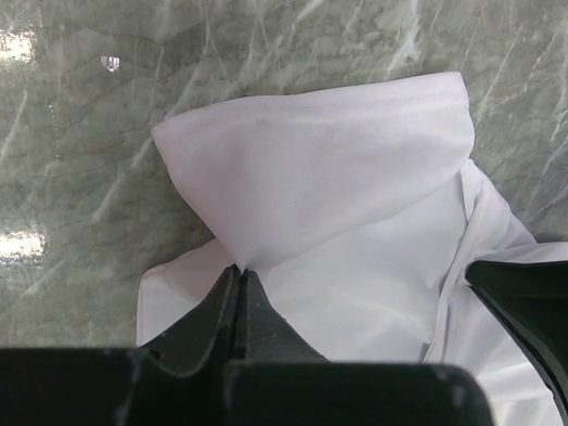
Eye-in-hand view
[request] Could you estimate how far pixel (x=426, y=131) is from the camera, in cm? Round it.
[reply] Its depth is about 23 cm.
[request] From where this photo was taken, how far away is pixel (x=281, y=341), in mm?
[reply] Estimated at 83 mm.
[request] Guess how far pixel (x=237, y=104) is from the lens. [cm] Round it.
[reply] Approximately 19 cm.
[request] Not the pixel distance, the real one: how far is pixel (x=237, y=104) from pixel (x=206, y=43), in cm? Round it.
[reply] approx 3 cm
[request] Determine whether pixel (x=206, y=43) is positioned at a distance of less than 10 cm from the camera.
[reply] no
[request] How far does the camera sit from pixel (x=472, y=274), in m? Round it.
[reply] The depth is 0.27 m.
